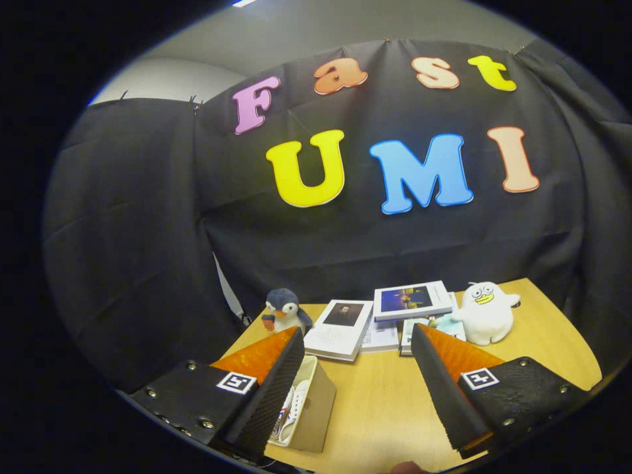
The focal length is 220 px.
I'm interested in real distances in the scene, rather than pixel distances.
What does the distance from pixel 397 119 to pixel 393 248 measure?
59.0 cm

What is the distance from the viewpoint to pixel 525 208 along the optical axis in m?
0.526

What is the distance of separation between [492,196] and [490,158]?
17.2 cm

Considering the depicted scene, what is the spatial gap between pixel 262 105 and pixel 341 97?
0.405 metres

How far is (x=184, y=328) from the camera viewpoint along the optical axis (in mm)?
823

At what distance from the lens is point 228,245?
1.093 metres

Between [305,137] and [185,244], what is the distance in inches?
32.14

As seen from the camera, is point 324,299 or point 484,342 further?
point 324,299

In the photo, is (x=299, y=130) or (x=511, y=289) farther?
(x=299, y=130)

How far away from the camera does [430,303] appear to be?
527 millimetres

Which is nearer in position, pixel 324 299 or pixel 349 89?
pixel 349 89

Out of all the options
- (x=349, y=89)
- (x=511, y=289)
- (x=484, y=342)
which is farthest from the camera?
(x=349, y=89)

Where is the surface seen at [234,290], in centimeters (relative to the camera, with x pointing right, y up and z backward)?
(-50.8, -35.9, -121.2)

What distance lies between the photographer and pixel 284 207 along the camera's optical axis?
37.03 inches

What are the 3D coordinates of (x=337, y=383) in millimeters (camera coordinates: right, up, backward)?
(33, -433, -436)

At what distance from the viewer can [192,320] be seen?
2.903 ft

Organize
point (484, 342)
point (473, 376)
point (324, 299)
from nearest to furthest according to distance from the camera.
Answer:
point (473, 376), point (484, 342), point (324, 299)

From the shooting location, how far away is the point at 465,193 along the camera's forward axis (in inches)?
25.10

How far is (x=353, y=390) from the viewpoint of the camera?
39.8 centimetres

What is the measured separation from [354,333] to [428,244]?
472 millimetres

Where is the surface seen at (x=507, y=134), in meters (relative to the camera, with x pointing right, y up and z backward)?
(0.695, 0.477, -0.482)

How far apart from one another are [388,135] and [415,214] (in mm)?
366

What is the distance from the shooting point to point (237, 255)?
1089 mm
